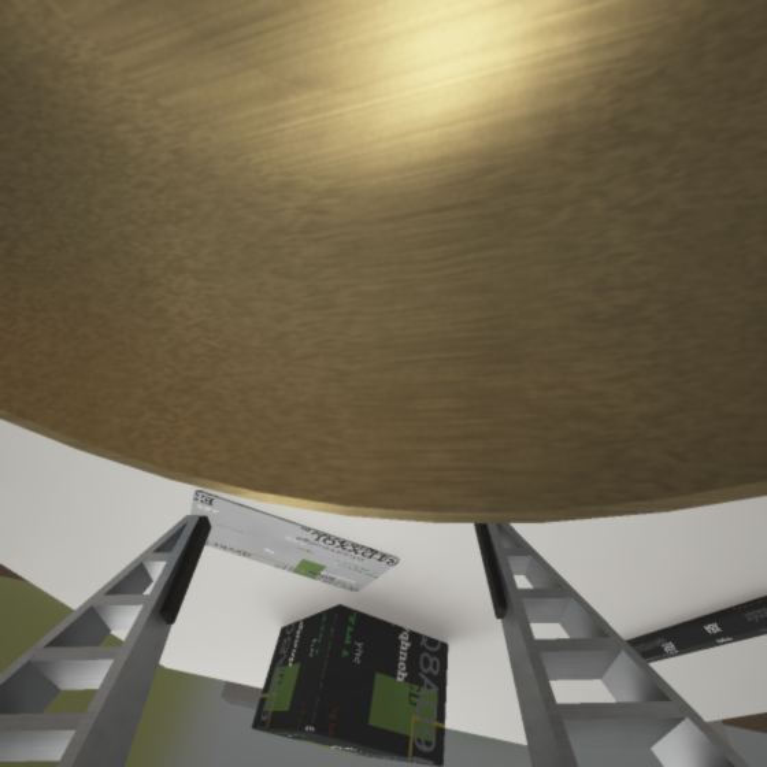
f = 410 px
Operator: What forward distance along the tool axis separates the fingertips from the card? I need it in inches. Write numbers in words.
Robot: one inch
Operator: What distance is the box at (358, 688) from the robot's fingertips? I need it in inches. Write numbers in words.
Robot: six inches
Operator: Gripper pointing at the card with under 2 inches of offset from its axis? True or false?
Robot: false
Operator: What's the sideways correction so the jaws line up with the pencil? I need it in inches. Write numbers in words.
Robot: right by five inches
Operator: Looking at the image, how far left or right of the fingertips is the spot at (29, 482)? I need it in inches. Write numbers in words.
Robot: left by five inches
